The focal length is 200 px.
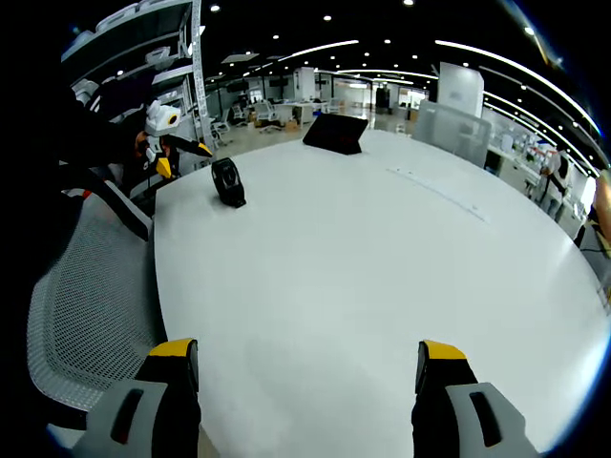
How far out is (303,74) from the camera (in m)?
4.096

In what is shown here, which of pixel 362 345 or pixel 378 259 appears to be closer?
pixel 362 345

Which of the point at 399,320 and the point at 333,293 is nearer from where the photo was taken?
the point at 399,320

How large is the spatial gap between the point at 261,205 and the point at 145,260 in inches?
9.67

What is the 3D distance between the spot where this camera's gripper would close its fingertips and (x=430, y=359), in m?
0.076

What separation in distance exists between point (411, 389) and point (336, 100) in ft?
19.381

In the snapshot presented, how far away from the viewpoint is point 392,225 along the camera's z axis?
311 millimetres

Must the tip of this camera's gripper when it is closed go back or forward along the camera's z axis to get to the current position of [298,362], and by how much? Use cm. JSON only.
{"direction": "forward", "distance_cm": 4.3}

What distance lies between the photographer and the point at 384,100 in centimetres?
442.4

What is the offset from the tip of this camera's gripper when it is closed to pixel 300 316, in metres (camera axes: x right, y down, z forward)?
(-0.012, 0.016, 0.080)

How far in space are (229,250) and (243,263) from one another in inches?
1.57

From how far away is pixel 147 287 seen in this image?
240 millimetres

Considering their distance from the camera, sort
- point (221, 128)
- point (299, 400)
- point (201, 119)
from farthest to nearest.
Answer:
point (221, 128)
point (201, 119)
point (299, 400)

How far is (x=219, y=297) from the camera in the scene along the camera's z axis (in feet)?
0.743

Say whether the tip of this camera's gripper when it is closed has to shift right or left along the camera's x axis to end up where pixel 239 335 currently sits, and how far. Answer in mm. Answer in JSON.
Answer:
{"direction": "left", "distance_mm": 76}

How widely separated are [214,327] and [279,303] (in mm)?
80

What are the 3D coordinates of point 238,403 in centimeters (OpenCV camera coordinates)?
(-6.4, 14.7, 13.4)

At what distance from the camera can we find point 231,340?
7.28 inches

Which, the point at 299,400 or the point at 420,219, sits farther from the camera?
the point at 420,219

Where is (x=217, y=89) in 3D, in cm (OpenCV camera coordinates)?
(-252.8, -429.5, 400.1)

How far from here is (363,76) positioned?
432.6cm

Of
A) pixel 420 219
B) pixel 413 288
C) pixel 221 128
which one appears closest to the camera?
pixel 413 288

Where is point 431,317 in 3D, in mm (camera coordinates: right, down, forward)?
(142, 85, 190)

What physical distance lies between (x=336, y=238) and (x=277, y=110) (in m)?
4.953

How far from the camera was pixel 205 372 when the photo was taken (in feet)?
0.505

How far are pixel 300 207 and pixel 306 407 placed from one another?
30.5 cm

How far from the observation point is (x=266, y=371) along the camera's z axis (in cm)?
16.1
